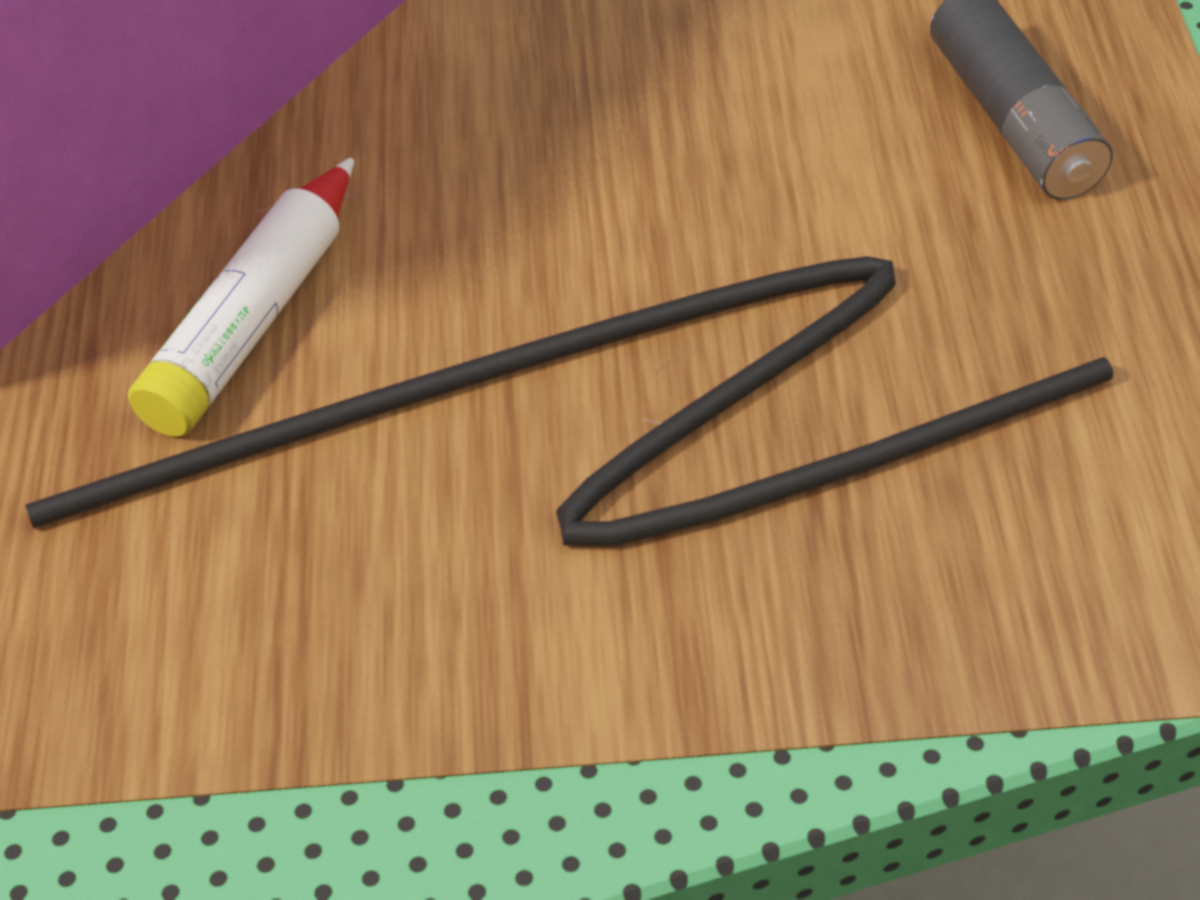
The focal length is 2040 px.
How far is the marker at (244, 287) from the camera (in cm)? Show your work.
Physical size ≈ 1.7 cm
Opposite edges: (223, 271), (277, 313)
Size in pixels = √((277 − 223)² + (313 − 271)²) = 68 px
Distance from the camera = focal length × physical size ÷ size in pixels = 2040 × 1.7 ÷ 68 = 51.0 cm
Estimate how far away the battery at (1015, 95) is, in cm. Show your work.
Physical size ≈ 2.1 cm
Opposite edges: (989, 115), (1051, 69)
Size in pixels = √((1051 − 989)² + (115 − 69)²) = 77 px
Distance from the camera = focal length × physical size ÷ size in pixels = 2040 × 2.1 ÷ 77 = 55.6 cm
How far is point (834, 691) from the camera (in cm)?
45.0
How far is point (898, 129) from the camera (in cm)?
57.0
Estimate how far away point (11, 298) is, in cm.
52.4
